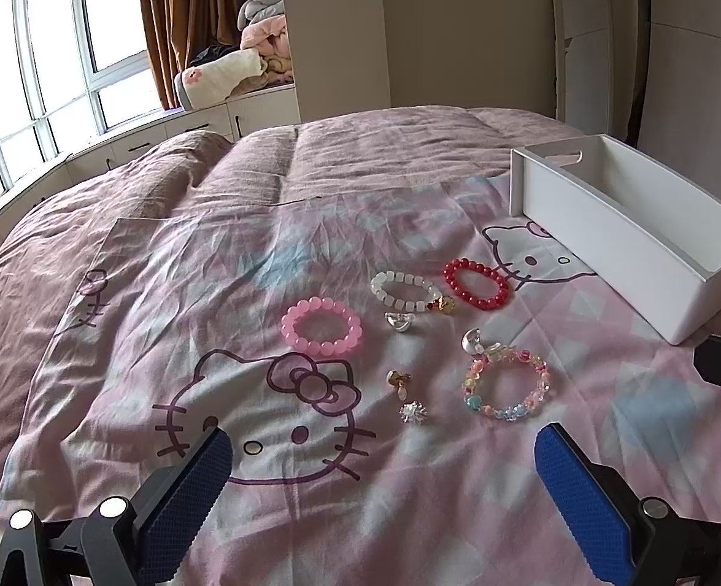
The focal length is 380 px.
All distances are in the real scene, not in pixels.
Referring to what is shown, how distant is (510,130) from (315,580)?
0.917m

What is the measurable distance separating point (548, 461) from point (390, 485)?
0.530ft

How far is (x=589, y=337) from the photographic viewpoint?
0.307 meters

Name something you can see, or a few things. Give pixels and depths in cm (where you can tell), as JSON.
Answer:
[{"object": "red bead bracelet", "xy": [477, 284]}, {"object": "white bead bracelet", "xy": [407, 291]}, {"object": "multicolour bead bracelet", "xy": [505, 388]}, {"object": "empty white bin", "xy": [621, 244], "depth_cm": 31.1}, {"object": "pink bead bracelet", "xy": [321, 326]}]

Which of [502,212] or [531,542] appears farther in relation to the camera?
[502,212]

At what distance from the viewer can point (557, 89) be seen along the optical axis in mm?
1441

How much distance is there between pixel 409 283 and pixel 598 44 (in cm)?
194.6

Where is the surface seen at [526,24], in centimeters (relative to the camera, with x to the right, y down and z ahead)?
(73.5, -126.8, 129.0)

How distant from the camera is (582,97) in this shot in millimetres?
1500

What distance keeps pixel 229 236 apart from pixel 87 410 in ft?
0.916

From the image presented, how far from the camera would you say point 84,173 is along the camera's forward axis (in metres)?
1.673

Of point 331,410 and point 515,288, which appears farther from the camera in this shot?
point 515,288

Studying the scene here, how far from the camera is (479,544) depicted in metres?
0.193

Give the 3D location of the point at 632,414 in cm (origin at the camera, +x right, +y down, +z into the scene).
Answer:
(22.1, 9.5, 23.6)

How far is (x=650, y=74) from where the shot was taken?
1.290 metres

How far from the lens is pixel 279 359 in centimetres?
31.5

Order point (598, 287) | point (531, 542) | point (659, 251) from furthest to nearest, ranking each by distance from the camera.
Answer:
point (598, 287), point (659, 251), point (531, 542)

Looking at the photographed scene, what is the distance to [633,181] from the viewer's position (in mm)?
411
